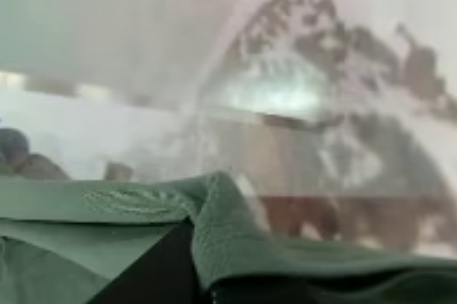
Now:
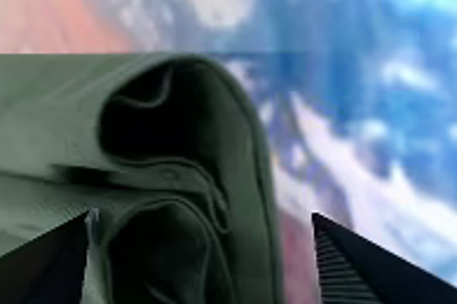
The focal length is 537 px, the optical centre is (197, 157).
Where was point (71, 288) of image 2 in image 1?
on the gripper
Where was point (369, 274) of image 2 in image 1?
on the gripper
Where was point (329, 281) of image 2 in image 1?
on the gripper
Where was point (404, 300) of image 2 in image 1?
on the gripper
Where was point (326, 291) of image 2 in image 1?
on the gripper
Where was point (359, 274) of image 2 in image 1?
on the gripper
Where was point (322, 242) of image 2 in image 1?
on the gripper
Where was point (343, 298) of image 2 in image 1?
on the gripper
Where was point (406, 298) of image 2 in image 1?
on the gripper
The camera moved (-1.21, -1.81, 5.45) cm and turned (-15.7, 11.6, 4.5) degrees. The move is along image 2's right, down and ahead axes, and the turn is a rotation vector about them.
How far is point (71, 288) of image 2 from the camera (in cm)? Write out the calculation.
Same point in image 1: it moves with the camera, so can't triangulate
Depth ≈ 17.5 cm
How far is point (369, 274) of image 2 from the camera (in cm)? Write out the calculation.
Same point in image 1: it moves with the camera, so can't triangulate
Depth ≈ 14.7 cm
